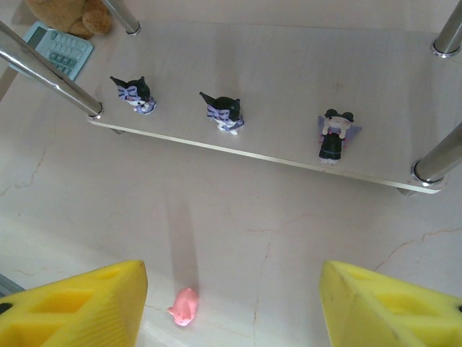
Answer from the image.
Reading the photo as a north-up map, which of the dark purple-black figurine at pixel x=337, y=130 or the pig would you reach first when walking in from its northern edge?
the dark purple-black figurine

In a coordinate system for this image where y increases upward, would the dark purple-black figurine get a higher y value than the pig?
yes

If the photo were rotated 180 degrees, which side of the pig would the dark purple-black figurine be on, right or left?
left

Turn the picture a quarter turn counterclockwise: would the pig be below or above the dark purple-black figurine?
below

